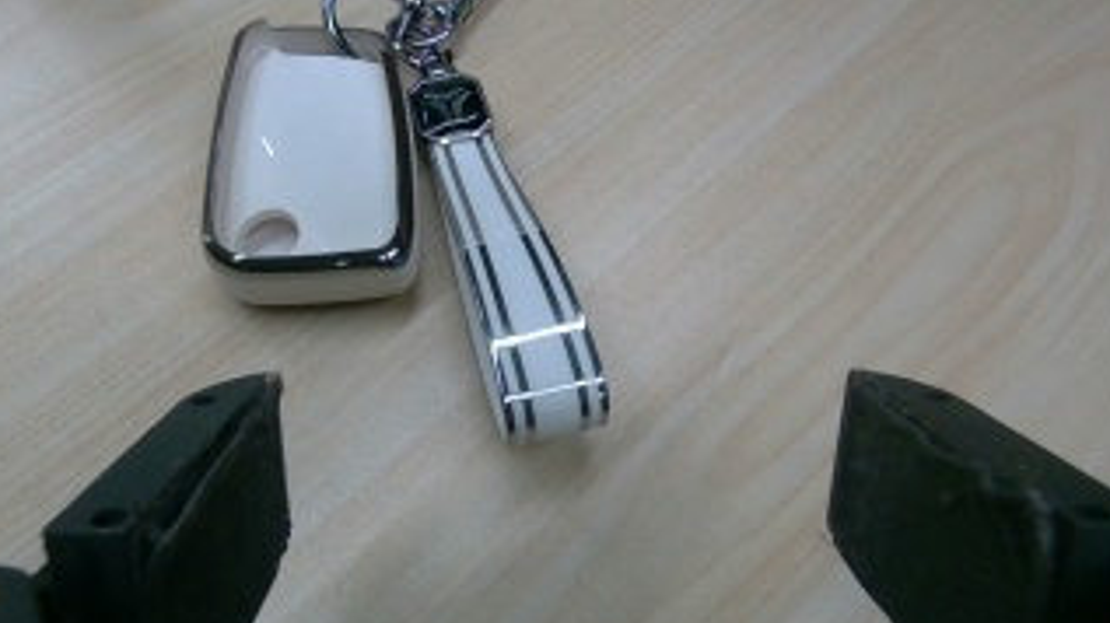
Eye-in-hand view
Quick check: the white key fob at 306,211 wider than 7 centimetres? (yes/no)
No
